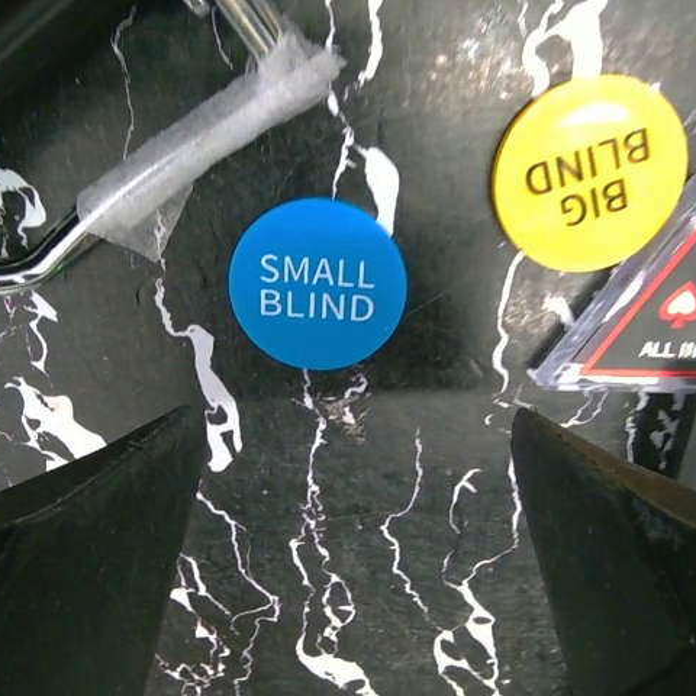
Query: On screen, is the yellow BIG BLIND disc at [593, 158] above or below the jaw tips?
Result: above
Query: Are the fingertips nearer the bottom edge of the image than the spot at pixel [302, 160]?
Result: yes
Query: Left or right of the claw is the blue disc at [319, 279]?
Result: left
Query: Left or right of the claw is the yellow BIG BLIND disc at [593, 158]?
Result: right
